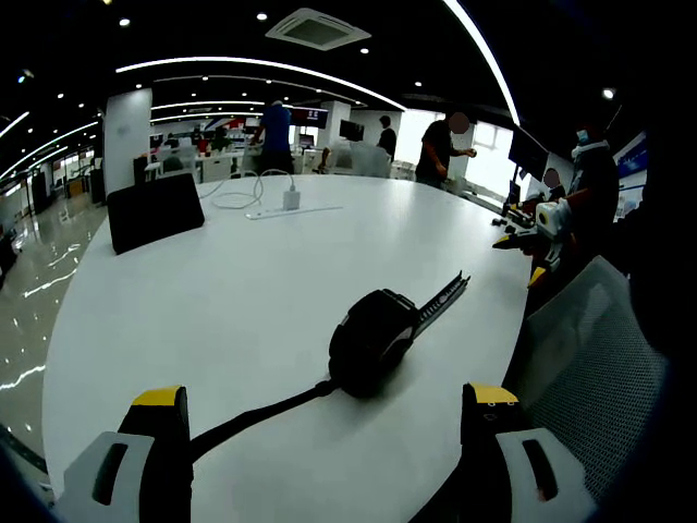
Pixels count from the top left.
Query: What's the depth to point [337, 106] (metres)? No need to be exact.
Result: 5.23
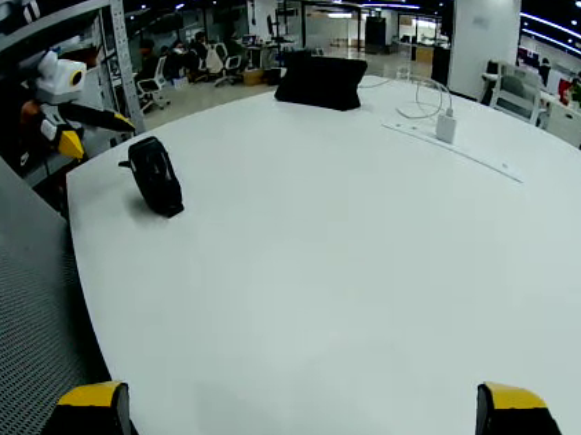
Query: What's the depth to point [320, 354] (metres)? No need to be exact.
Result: 0.19
